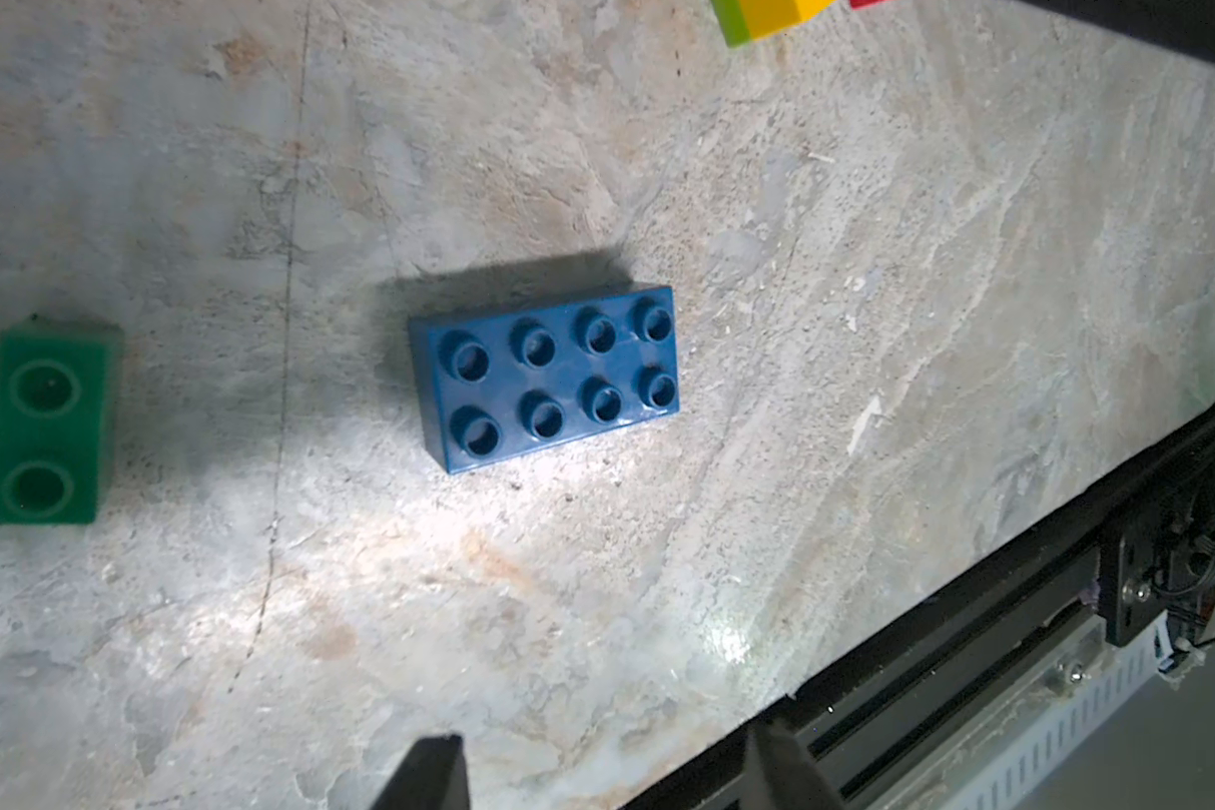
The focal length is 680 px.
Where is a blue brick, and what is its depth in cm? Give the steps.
Position in the image: (529, 379)
Edges: (420, 398), (676, 362)
Size in the image = √((676 - 420)² + (398 - 362)²) = 259 px
Real size ≈ 6.4 cm
Distance = focal length × real size / size in the image = 680 × 6.4 / 259 = 16.8 cm
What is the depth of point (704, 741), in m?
0.228
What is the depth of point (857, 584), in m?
0.252
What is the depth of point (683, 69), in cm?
18.1
